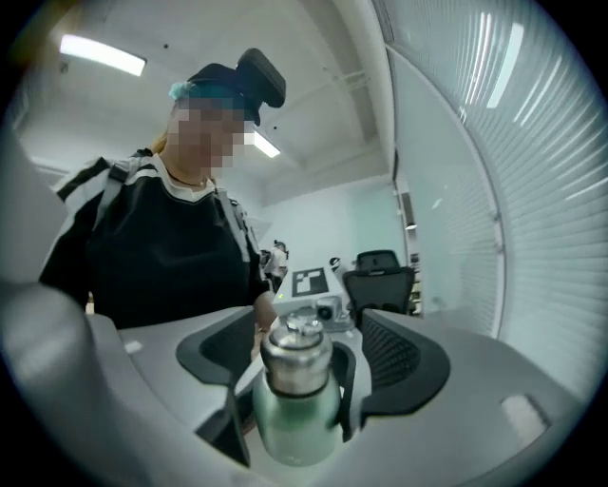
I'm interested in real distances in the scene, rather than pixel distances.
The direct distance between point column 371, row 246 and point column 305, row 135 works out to 243 cm.
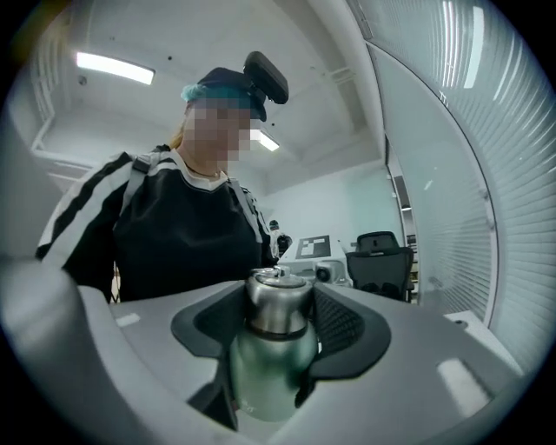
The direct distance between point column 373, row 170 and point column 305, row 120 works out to 168 cm.
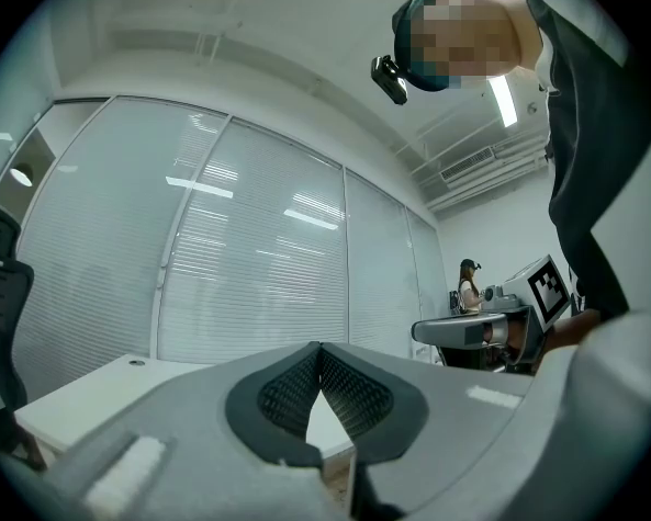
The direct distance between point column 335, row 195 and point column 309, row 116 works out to 107 cm.
